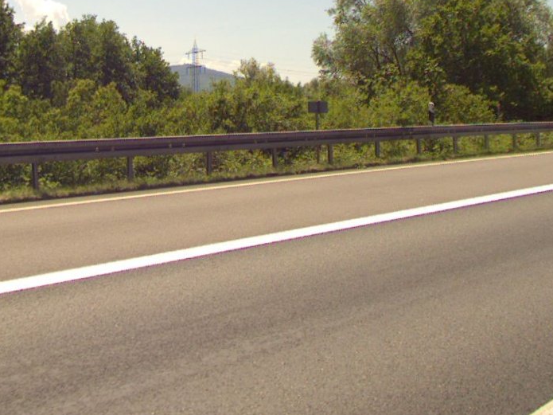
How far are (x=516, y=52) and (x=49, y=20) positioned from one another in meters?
40.7

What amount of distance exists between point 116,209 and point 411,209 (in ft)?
13.0

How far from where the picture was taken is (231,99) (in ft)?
72.0

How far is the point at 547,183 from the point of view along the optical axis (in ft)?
46.8

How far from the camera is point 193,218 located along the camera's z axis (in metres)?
9.56

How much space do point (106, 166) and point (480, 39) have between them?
2888 cm

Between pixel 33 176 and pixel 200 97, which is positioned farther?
pixel 200 97

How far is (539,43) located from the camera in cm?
4264

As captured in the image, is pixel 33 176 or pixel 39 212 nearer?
pixel 39 212

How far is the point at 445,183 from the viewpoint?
46.5 ft

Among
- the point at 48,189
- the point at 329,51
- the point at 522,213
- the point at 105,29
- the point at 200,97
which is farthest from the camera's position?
the point at 105,29

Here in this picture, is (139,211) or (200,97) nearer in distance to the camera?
(139,211)

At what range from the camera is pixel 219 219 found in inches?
377

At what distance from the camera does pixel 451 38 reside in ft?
155

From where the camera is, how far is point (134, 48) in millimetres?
75250

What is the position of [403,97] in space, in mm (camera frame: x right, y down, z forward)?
(4010, -3483, 26844)

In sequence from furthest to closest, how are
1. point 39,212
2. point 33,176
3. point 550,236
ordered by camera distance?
point 33,176
point 39,212
point 550,236

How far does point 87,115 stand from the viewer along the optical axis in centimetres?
2125

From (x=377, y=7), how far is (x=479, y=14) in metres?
6.59

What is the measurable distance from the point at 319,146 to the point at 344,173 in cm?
500

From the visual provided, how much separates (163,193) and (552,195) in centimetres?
572

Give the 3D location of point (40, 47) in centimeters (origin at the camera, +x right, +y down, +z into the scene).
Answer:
(-1999, -1289, 6430)

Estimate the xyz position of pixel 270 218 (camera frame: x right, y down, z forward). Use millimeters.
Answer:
(-98, 125, 9748)
